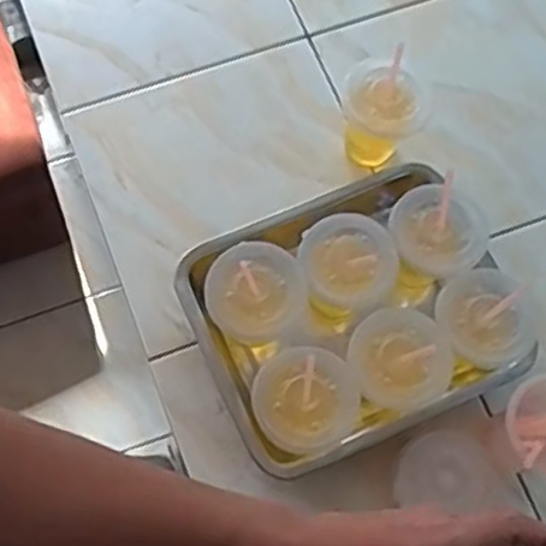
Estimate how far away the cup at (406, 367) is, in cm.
75.0
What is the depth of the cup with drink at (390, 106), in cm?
82.9
